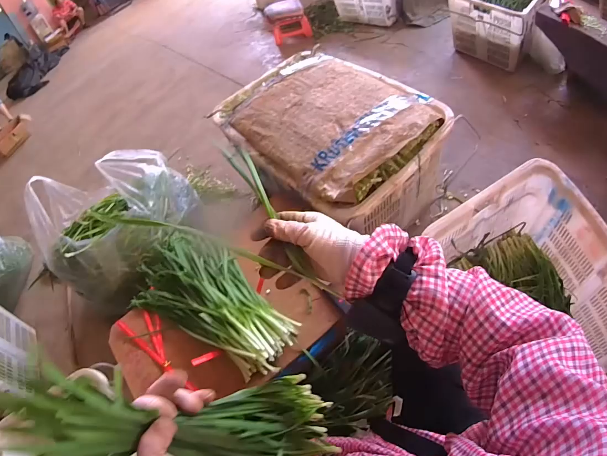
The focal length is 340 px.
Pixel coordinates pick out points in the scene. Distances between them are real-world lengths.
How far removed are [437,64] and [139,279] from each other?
68.42 inches

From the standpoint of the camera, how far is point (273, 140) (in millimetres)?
870

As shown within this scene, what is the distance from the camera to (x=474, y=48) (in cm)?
150.3

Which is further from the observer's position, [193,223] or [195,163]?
[195,163]

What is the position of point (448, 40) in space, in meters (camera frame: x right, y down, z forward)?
(0.980, -1.116, 1.771)

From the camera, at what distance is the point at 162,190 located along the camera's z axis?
36.12 inches

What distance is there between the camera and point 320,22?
203.0 cm

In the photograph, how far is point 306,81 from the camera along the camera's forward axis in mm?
953

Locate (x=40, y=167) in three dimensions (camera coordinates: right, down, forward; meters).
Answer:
(-1.937, -0.427, 1.965)

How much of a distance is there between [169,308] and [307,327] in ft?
1.090

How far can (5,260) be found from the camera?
1.103 m

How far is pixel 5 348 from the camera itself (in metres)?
0.852

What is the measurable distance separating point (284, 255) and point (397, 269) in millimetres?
139

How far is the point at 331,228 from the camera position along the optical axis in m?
0.388

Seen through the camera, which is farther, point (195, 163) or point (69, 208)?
point (195, 163)

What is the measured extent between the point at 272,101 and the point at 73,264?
79.7 centimetres

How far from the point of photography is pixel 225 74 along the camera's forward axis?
1.944 meters

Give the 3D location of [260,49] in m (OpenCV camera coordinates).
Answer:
(-0.248, -1.206, 2.089)

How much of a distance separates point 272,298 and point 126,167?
610 mm

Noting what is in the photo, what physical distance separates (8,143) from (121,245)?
2645 millimetres
